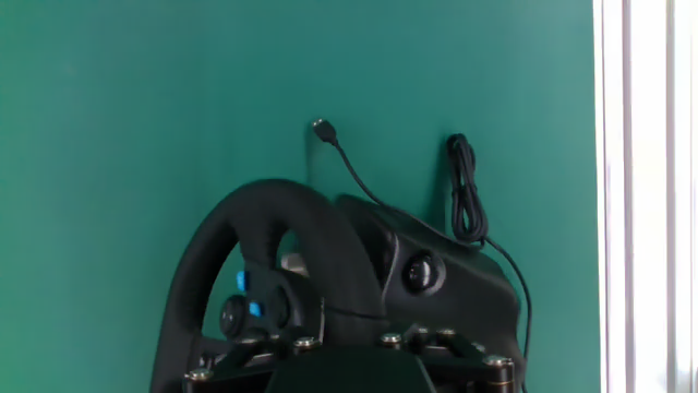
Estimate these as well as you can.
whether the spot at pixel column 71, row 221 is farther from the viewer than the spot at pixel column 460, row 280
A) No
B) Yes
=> B
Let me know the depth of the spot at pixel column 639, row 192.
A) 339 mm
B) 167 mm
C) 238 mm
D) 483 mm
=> D
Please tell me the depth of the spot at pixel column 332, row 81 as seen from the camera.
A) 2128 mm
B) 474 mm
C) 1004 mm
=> B
